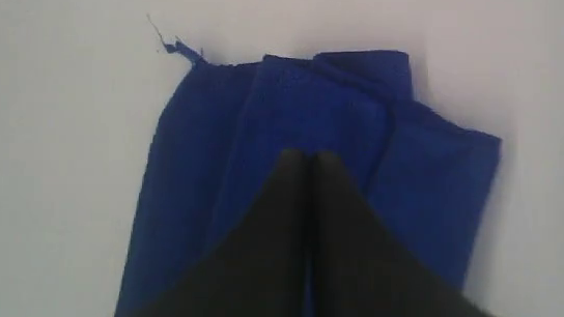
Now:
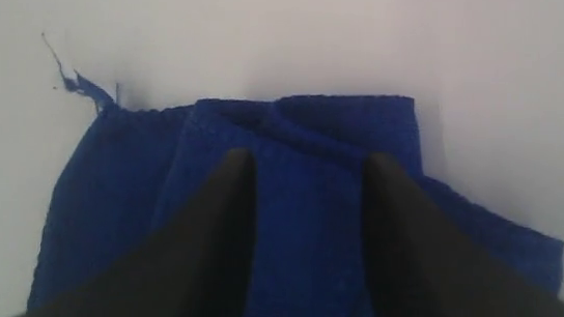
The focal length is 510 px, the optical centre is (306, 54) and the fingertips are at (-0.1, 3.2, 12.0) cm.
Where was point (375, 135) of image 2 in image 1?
[381, 72]
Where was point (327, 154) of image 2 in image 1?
[350, 83]
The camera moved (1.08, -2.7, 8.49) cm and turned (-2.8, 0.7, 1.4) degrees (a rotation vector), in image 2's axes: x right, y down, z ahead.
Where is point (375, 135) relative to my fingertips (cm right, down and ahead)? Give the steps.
In image 1: (381, 72)
Lens distortion: small
Without the rotation = (381, 72) rotated by (2.8, -0.7, -1.4) degrees = (375, 45)
Parallax in y = 45 - 135 = -90 px
Pixels from centre = 45 - 54 = -9 px
Depth = (focal length * move down - pixels from centre * move ahead) / parallax = (510 * (-2.7) - (-9) * 8.49) / (-90) = (-1377 - (-76.41)) / (-90) = -1300.59 / (-90) = 14.5 cm
Right of the camera = (x - centre x) * depth / focal length = (375 - 306) * 14.5 / 510 = 2.0 cm
Down from the camera = (y - centre y) * depth / focal length = (135 - 54) * 14.5 / 510 = 2.3 cm
From the fingertips = (right, down, depth) - fingertips = (2.0, 2.3, 14.5) - (-0.1, 3.2, 12.0) = (2.1, -0.9, 2.5) cm
Between the fingers? no
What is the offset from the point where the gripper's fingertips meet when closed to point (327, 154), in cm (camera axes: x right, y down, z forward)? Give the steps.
In image 1: (350, 83)
Lens distortion: small
Without the rotation = (350, 83) rotated by (2.8, -0.7, -1.4) degrees = (344, 57)
Parallax in y = 57 - 154 = -97 px
Pixels from centre = 57 - 54 = 3 px
Depth = (focal length * move down - pixels from centre * move ahead) / parallax = (510 * (-2.7) - 3 * 8.49) / (-97) = (-1377 - 25.47) / (-97) = -1402.47 / (-97) = 14.5 cm
Right of the camera = (x - centre x) * depth / focal length = (327 - 306) * 14.5 / 510 = 0.6 cm
Down from the camera = (y - centre y) * depth / focal length = (154 - 54) * 14.5 / 510 = 2.8 cm
From the fingertips = (right, down, depth) - fingertips = (0.6, 2.8, 14.5) - (-0.1, 3.2, 12.0) = (0.7, -0.4, 2.5) cm
Between the fingers? no
